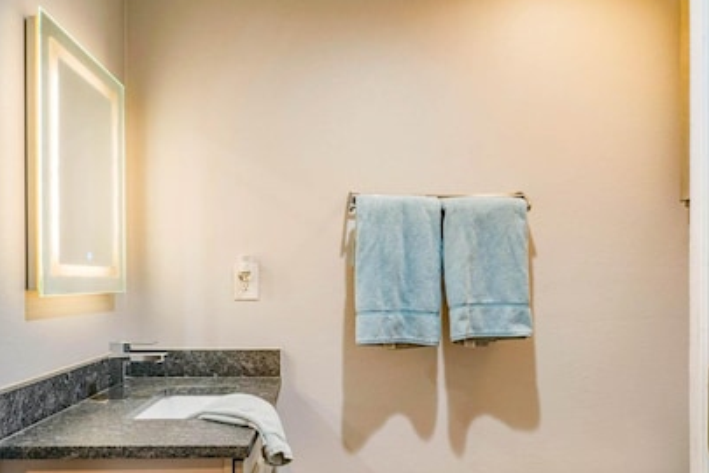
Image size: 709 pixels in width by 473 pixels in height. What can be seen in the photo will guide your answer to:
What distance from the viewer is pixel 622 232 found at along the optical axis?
2427 mm

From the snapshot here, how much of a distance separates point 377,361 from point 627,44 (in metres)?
1.45

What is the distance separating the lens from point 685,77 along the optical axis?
2429 mm

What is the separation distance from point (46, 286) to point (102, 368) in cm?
53

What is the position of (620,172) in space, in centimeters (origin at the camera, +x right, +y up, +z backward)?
(95, 22, -244)

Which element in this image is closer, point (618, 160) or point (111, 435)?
point (111, 435)

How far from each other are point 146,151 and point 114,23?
430mm

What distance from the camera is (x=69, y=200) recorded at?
1.77 meters

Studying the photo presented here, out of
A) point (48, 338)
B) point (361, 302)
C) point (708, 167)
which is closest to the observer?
point (708, 167)

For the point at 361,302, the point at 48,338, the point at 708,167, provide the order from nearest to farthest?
the point at 708,167
the point at 48,338
the point at 361,302

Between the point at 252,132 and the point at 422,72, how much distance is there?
642 millimetres

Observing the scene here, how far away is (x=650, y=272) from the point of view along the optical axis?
95.4 inches

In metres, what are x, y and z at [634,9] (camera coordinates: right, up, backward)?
(1.00, 0.81, -2.49)

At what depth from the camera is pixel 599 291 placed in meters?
2.41

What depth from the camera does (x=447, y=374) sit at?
2.35 m

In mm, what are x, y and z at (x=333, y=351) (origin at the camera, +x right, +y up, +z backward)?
(-76, -411, -2340)

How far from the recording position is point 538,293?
2401mm

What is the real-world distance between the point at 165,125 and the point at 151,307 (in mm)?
649

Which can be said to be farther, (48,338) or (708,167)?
(48,338)

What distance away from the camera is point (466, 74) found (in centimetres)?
243

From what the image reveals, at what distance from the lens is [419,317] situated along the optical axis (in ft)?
7.24

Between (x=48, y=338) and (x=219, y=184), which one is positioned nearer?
(x=48, y=338)

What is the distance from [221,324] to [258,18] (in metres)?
1.10
